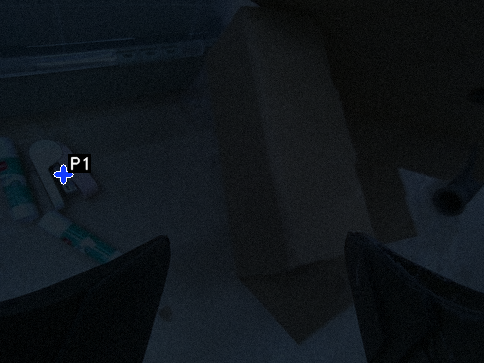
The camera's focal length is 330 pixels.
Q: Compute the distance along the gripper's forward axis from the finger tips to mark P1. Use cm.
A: 13.5 cm
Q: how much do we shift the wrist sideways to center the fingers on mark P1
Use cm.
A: 20.1 cm to the left
